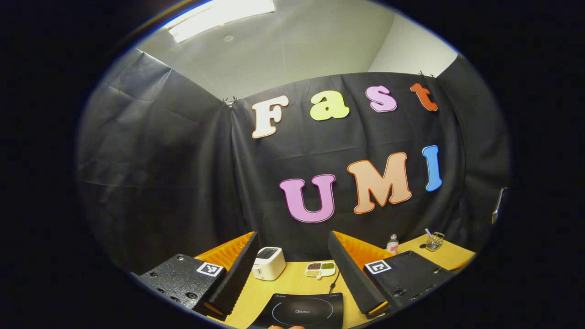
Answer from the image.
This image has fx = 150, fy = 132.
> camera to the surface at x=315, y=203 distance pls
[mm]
About 782 mm.
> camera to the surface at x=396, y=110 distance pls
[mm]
About 679 mm.
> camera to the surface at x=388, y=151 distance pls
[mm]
About 687 mm.
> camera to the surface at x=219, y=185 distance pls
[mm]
About 740 mm.
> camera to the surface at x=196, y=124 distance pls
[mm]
About 638 mm.
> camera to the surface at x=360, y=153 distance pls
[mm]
About 734 mm.
